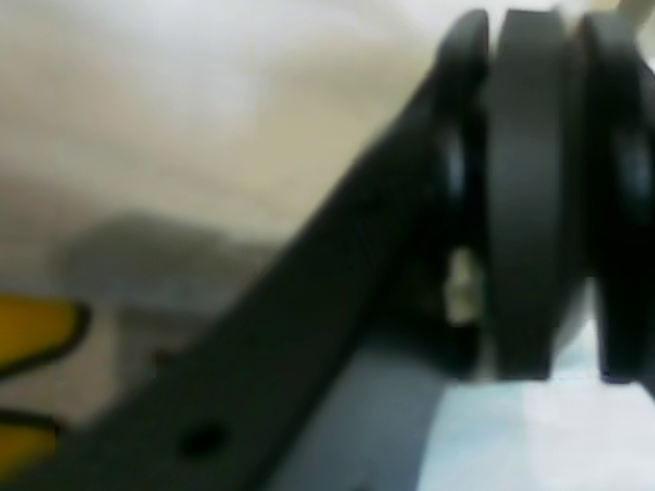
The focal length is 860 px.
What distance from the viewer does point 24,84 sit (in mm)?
196

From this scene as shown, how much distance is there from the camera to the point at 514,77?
95 millimetres

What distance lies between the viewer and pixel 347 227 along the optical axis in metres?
0.086

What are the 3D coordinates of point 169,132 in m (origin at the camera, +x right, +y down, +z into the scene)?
(-0.031, -0.024, 0.195)

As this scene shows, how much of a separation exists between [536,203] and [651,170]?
1.3cm

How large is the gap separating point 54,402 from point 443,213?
0.134m

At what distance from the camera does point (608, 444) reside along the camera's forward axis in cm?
19.5

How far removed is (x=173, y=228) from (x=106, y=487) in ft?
0.449

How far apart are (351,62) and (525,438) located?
0.092m

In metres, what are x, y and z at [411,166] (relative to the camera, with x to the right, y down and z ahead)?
(0.009, -0.008, 0.092)

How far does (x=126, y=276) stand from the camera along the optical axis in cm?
19.9

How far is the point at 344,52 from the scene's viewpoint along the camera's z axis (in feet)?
0.618

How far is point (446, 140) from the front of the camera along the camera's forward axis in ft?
0.307

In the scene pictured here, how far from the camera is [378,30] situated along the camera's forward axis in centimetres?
18.7

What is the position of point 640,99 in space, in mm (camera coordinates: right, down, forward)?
(35, -16, 92)

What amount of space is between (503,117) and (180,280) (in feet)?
0.386

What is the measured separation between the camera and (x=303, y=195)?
0.636 feet
